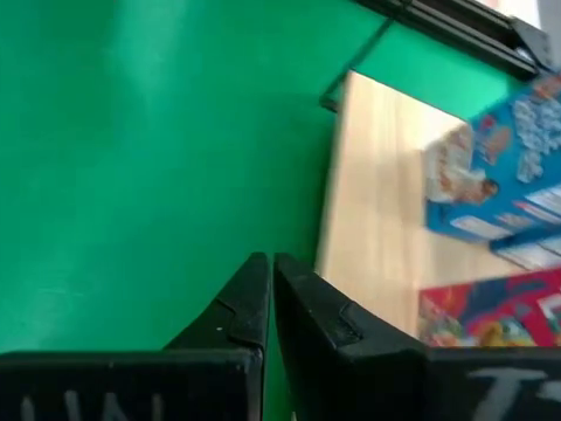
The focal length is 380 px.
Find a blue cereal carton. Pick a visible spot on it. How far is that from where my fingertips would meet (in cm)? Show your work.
Where the fingertips would meet: pixel (279, 273), depth: about 10.9 cm
Blue cereal carton: pixel (520, 170), depth: about 21.7 cm
Forward = object depth - fingertip depth = 21.7 - 10.9 = 10.8 cm
Right of the fingertips: about 15.0 cm
Down from the fingertips: about -4.1 cm
Straight-line distance = sqrt(forward^2 + right^2 + down^2) = sqrt(10.8^2 + 15.0^2 + (-4.1)^2) = 18.9 cm
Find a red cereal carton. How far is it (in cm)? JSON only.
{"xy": [549, 308], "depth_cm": 17.6}
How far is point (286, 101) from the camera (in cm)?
33.3
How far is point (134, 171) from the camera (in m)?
0.270
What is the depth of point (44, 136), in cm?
25.7
